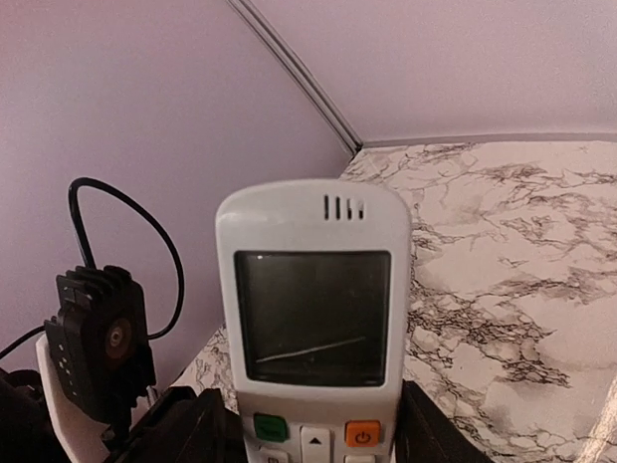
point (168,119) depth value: 0.60 m
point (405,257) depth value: 0.07 m
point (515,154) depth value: 0.43 m
